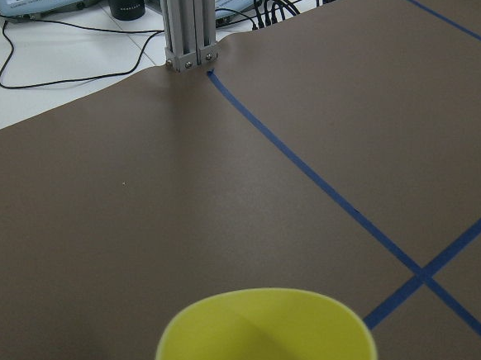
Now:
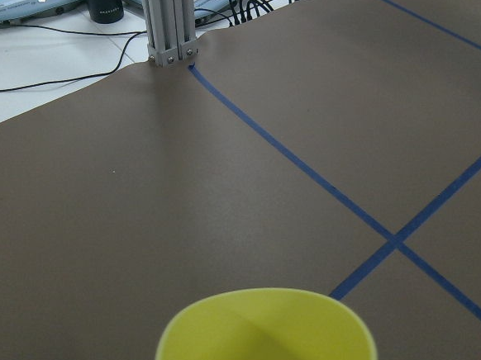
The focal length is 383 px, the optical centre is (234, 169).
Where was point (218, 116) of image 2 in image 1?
[235, 127]
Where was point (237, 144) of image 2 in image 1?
[253, 158]
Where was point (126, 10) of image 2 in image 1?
[147, 7]
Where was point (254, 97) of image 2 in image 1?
[274, 108]
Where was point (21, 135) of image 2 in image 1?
[32, 139]
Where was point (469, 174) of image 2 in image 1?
out of view
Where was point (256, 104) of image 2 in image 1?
[276, 115]
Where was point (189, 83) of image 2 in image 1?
[207, 90]
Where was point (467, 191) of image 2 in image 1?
out of view
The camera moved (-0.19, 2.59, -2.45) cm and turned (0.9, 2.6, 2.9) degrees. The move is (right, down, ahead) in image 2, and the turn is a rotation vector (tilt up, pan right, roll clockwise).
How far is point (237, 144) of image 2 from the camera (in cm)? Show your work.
In image 1: (253, 158)
Lens distortion: small
Corrected for the turn = (253, 158) rotated by (-0.9, -2.6, -2.9) degrees = (235, 164)
Disparity in y = 164 - 144 = 20 px
Pixels from centre = 164 - 169 = -5 px
Depth = (focal length × move down - pixels from centre × move ahead) / disparity = (383 × 2.59 - (-5) × (-2.45)) / 20 = (991.97 - 12.25) / 20 = 979.72 / 20 = 49.0 cm
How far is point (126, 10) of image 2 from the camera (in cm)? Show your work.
In image 1: (147, 7)
Lens distortion: small
Corrected for the turn = (147, 7) rotated by (-0.9, -2.6, -2.9) degrees = (121, 17)
Disparity in y = 17 - 10 = 7 px, too small to triangulate
Depth ≈ 84.4 cm
